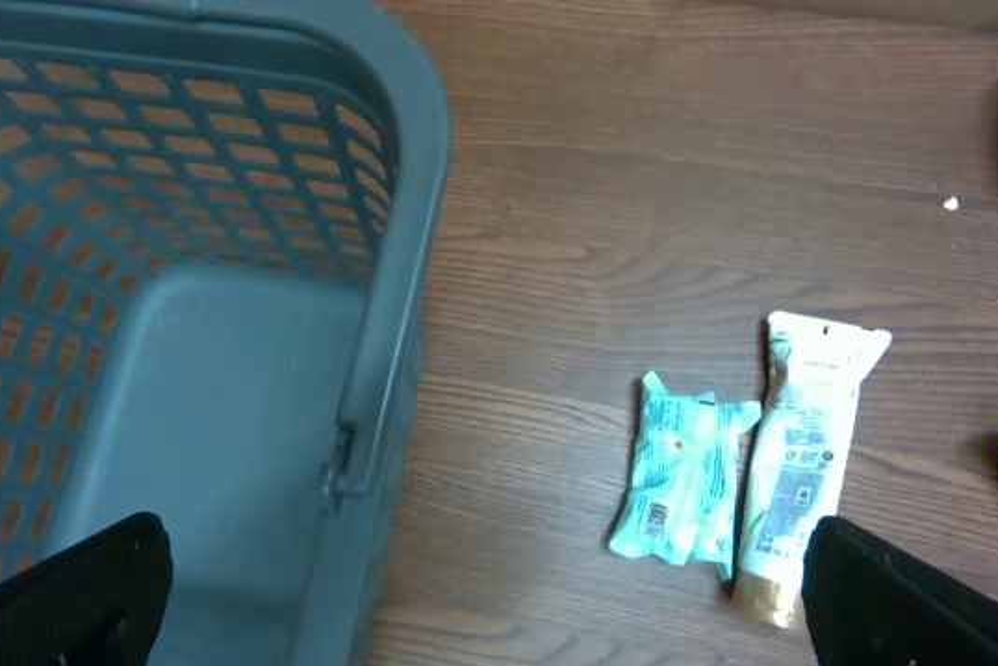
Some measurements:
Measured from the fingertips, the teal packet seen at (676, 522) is 34 centimetres away.
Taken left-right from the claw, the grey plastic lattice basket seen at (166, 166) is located 17 centimetres left.
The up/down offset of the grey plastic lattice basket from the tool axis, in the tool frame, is 1 centimetre up.
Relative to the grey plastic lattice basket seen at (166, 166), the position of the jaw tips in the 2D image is lower.
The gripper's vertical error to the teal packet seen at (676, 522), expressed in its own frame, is 21 centimetres down.
